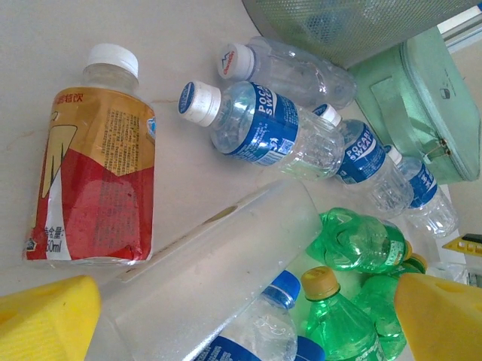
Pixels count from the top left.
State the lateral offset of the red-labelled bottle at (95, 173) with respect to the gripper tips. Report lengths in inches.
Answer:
left: 2.8 in
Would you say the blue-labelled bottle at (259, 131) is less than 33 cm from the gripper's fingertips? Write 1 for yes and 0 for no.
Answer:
1
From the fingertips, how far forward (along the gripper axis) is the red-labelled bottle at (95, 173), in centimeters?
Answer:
5.9 cm
